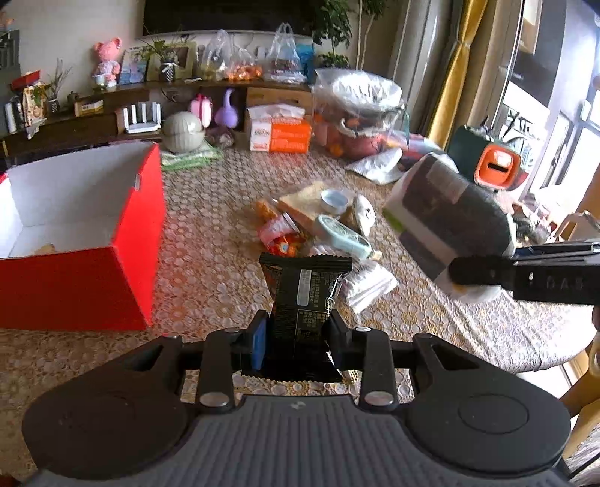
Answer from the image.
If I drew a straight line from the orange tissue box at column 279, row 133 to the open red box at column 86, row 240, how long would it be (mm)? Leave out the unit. 427
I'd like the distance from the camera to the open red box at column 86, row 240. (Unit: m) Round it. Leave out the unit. 0.31
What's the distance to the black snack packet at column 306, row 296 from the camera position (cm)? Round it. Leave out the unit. 14
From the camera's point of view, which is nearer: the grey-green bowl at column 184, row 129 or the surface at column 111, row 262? surface at column 111, row 262
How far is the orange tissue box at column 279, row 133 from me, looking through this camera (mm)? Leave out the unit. 561
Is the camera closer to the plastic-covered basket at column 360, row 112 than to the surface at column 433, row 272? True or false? False.
